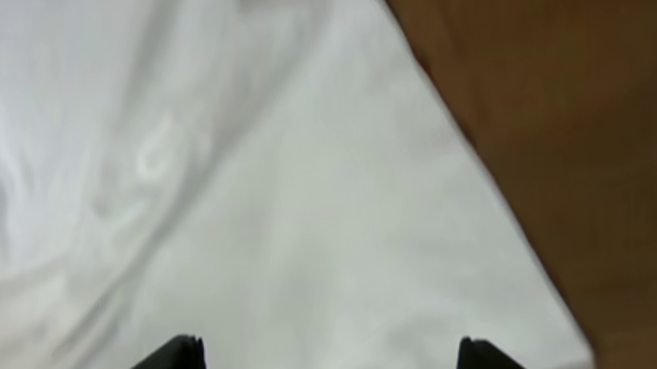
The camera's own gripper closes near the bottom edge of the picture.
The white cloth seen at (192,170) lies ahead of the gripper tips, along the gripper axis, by 21.9 cm.
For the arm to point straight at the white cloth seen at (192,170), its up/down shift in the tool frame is 5.3 cm down.
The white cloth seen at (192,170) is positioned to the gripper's left.
